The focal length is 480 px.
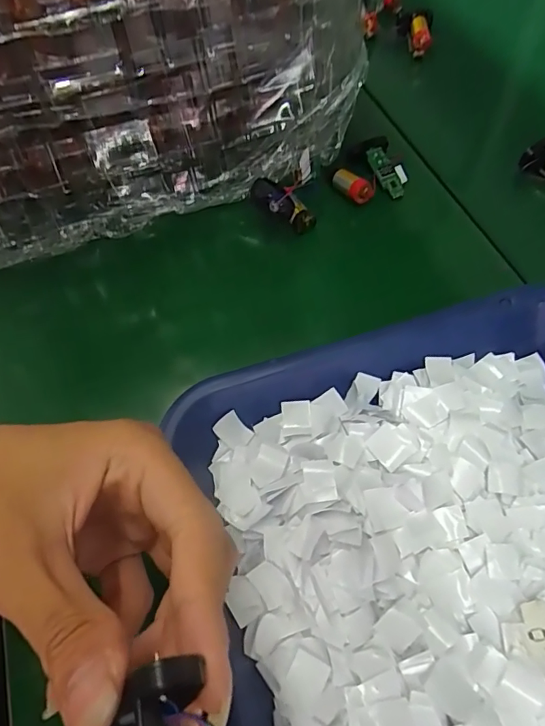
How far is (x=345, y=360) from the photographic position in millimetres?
257

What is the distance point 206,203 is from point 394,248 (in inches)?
7.34

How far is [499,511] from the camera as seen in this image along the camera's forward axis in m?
0.229

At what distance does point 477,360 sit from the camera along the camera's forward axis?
0.275m

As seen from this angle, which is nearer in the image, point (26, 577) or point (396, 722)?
point (26, 577)

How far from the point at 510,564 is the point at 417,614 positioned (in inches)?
1.88

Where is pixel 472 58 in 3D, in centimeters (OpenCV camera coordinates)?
(33.1, -50.4, 79.9)

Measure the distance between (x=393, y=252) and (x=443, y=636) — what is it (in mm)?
332

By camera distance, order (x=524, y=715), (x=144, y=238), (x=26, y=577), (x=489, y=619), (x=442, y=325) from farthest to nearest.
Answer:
1. (x=144, y=238)
2. (x=442, y=325)
3. (x=489, y=619)
4. (x=524, y=715)
5. (x=26, y=577)

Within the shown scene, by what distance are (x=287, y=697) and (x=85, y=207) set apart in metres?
0.307

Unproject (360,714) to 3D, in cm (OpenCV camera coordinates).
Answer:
(3.5, 13.9, 19.1)

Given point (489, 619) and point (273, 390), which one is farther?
point (273, 390)

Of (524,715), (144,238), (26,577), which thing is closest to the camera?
(26,577)

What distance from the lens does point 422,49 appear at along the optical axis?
17.53 inches

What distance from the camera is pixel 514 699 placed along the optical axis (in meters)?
0.188

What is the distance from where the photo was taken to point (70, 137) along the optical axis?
283mm

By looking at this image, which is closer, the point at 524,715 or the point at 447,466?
the point at 524,715

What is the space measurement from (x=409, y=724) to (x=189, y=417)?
0.160 metres

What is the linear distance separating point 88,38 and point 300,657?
291 millimetres

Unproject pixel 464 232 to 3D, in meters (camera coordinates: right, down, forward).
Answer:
(0.175, -0.118, 0.439)

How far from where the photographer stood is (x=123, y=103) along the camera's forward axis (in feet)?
0.896

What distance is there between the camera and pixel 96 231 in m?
0.348

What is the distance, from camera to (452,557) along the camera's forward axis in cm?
21.9
